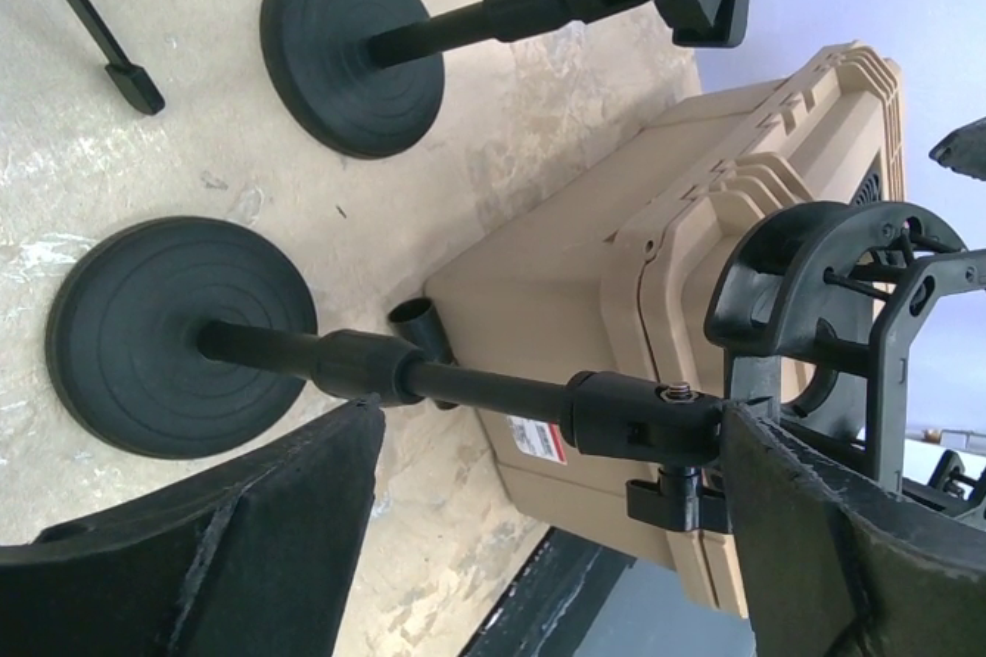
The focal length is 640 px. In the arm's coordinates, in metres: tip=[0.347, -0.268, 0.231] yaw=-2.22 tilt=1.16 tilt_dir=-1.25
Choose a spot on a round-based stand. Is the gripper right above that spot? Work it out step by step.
Round-based stand: pixel (186, 273)
Where the gripper would land: (179, 366)
Offset right in the picture ~ 0.001 m
Offset up in the picture ~ 0.041 m
Picture right, in the arm's axes = (cos(yaw), sin(yaw)) = (cos(-2.22), sin(-2.22)) = (-0.605, -0.797)
Picture up, in the arm's axes = (-sin(yaw), cos(yaw)) = (0.797, -0.605)
Move = offset right * picture right + offset up * picture up = 0.001 * (-0.605, -0.797) + 0.041 * (0.797, -0.605) = (0.032, -0.026) m
Goal = tip + move = (0.347, -0.268) + (0.032, -0.026) = (0.379, -0.294) m
Length of the move = sqrt(0.032**2 + (-0.026)**2) = 0.041 m
Lined up (within 0.02 m)? 0.041 >= 0.02, so no
